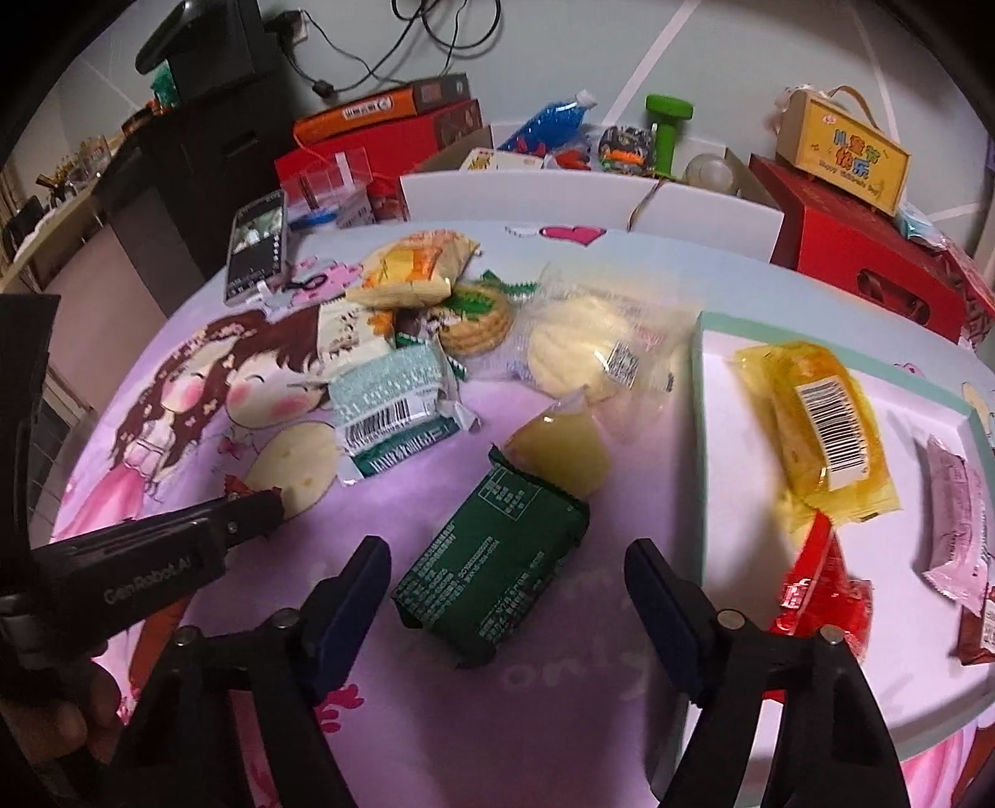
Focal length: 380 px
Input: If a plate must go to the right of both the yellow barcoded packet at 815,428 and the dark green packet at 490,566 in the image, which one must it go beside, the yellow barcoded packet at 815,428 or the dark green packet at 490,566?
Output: The yellow barcoded packet.
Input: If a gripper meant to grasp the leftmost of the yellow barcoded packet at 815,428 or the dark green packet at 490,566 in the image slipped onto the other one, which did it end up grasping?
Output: The yellow barcoded packet.
